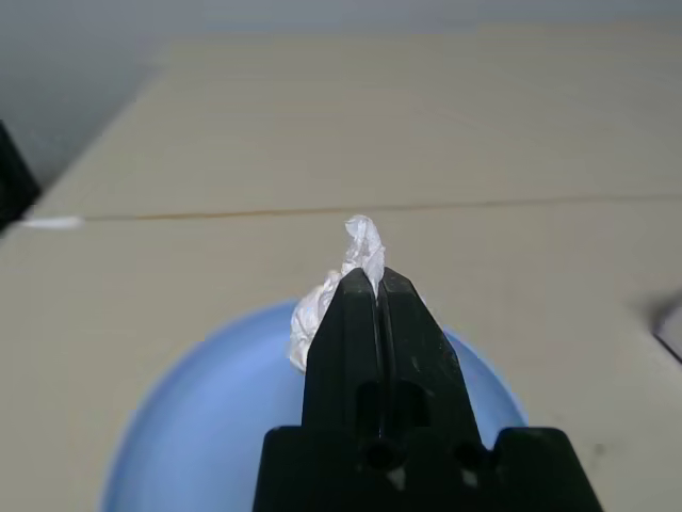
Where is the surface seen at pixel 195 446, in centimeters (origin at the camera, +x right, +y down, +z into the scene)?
(-7.6, 9.7, 21.3)

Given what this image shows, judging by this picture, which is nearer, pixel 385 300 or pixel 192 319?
pixel 385 300

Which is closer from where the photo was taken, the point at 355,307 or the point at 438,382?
the point at 438,382

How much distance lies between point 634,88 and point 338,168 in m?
0.47

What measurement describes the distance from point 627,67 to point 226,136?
0.64 m

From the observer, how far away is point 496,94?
60.3 centimetres

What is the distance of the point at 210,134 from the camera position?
53.0 centimetres

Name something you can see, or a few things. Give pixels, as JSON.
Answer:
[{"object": "crumpled white tissue", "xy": [366, 246]}]

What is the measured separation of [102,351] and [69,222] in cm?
18.0

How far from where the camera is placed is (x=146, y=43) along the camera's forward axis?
970 mm

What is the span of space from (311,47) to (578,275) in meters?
0.71

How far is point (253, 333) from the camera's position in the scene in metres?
0.26

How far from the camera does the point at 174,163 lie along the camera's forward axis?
476 millimetres

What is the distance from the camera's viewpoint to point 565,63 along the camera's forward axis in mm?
698

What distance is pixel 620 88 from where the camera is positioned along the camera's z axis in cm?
60.4

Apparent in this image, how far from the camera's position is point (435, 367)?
3.56 inches

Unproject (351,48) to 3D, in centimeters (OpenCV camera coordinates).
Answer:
(1.6, -40.2, 80.8)

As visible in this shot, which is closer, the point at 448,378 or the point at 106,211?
the point at 448,378
